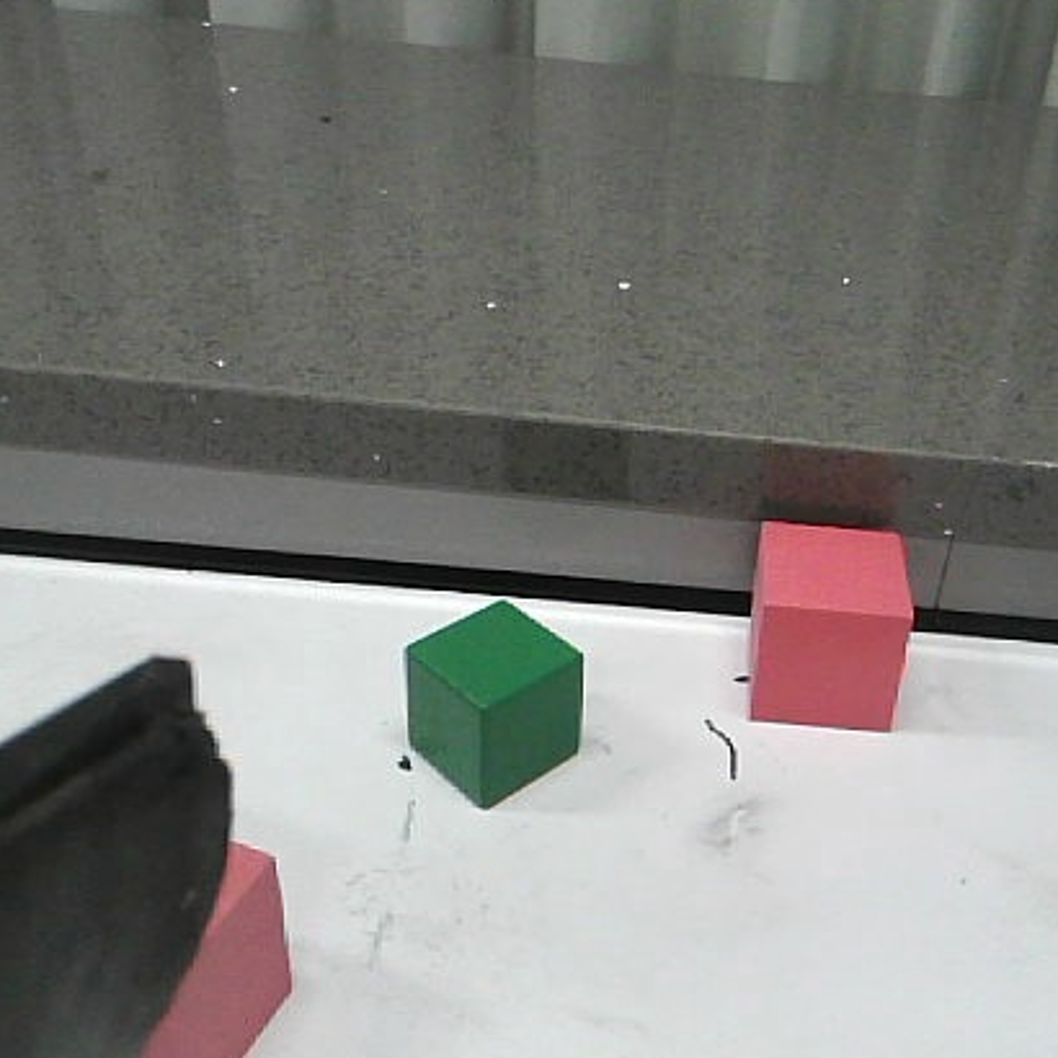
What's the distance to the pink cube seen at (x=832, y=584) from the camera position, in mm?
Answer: About 502 mm.
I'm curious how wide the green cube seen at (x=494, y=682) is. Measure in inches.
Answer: Around 3 in, I'd say.
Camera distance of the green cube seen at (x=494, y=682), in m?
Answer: It's roughly 0.45 m from the lens.
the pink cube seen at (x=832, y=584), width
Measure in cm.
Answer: Something like 6 cm.
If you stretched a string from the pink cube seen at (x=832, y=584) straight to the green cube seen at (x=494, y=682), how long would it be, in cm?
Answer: Best guess: 14 cm.
